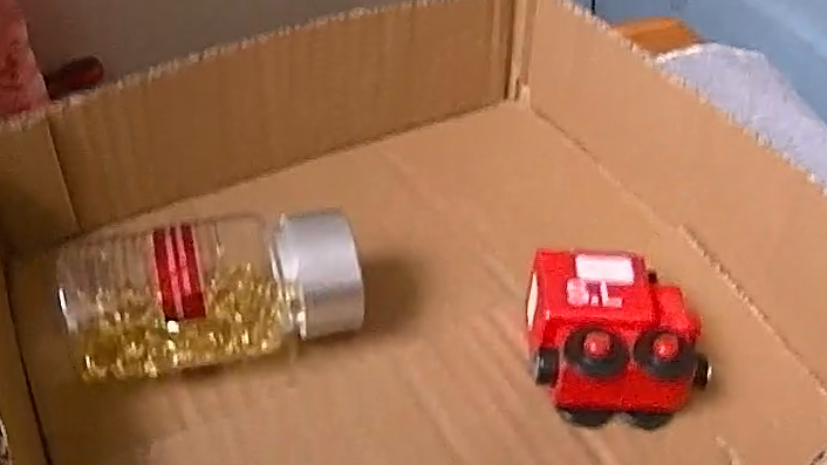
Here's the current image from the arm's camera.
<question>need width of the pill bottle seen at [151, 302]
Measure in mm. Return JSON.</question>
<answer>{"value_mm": 45}</answer>
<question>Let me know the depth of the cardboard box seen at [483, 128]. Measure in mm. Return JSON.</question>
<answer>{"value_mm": 377}</answer>
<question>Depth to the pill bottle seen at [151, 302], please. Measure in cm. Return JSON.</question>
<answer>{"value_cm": 25.7}</answer>
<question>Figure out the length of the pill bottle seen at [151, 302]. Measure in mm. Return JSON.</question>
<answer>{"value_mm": 91}</answer>
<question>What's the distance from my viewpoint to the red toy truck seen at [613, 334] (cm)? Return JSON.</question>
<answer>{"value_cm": 24.6}</answer>
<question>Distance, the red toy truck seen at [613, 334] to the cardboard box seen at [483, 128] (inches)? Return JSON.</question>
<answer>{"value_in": 6.2}</answer>
